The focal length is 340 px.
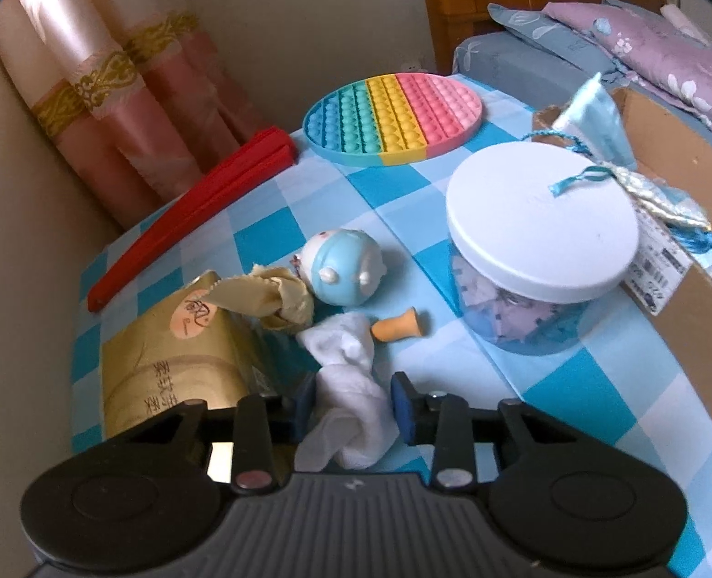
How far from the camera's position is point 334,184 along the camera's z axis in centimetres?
29.3

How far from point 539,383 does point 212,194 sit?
0.32 m

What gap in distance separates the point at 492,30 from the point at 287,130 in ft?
2.45

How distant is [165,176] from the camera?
391 mm

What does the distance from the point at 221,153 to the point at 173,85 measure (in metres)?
0.15

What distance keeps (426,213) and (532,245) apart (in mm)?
128

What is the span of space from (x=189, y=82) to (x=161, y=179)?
168 millimetres

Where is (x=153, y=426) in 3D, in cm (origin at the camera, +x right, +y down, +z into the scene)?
(-5.3, 3.6, 7.3)

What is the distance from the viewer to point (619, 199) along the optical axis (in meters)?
0.13

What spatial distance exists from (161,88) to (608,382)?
588mm

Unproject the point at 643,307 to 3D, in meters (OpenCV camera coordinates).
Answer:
(0.180, 0.010, 0.157)

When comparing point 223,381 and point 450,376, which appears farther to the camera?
point 450,376

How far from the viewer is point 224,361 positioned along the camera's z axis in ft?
0.47

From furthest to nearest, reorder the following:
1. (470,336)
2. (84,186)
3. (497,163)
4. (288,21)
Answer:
(288,21), (84,186), (470,336), (497,163)

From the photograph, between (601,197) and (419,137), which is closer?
(601,197)

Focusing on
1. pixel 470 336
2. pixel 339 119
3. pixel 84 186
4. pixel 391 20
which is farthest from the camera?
pixel 391 20

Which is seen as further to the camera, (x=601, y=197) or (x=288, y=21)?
(x=288, y=21)

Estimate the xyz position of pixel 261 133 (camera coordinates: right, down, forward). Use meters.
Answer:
(-0.099, -0.165, 0.327)

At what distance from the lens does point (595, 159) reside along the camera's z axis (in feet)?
0.50

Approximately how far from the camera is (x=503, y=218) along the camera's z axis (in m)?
0.14

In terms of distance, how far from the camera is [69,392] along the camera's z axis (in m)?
0.23

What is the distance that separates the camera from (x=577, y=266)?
0.12 m

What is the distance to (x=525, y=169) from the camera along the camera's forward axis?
0.15 meters
